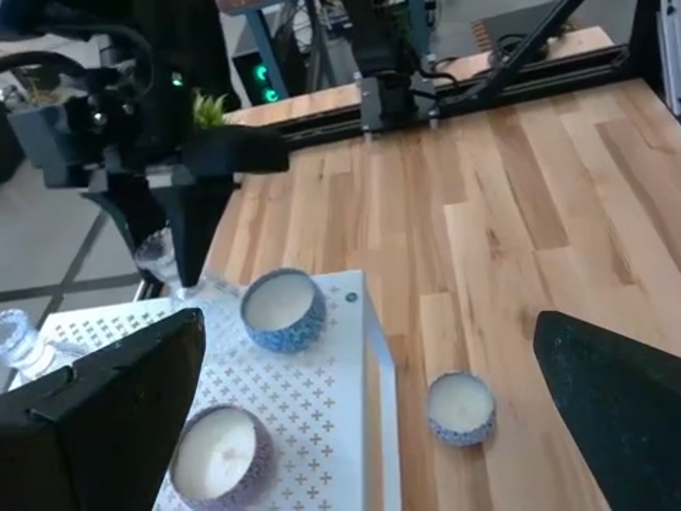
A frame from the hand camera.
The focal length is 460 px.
For this frame, decide whether the end effector is aligned with the round patterned candle stick holder near (284, 303) to within 5 cm. Answer yes or no. no
Relative to the TCP, is the round patterned cup near (223, 460) off to the right? Answer yes or no. no
How far to go forward till I'm level with the round patterned candle stick holder near (284, 303)? I need it in centimetres. around 20.6 cm
